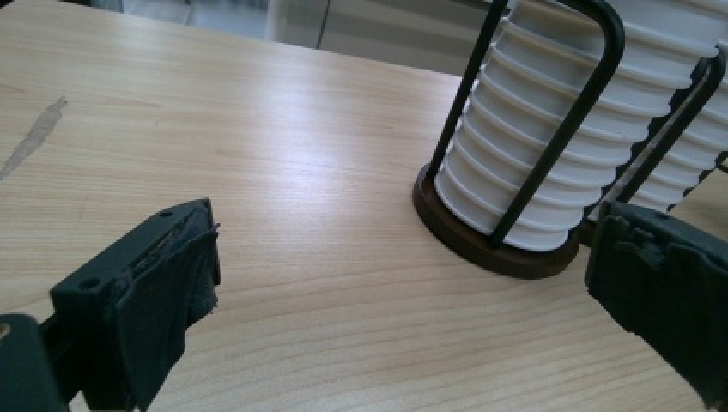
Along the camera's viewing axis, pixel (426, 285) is 0.183 m out.
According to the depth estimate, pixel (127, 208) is 0.171 m from the camera.
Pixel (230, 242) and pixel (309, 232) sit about 0.039 m from each other.
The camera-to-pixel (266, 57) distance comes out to 0.386 m.
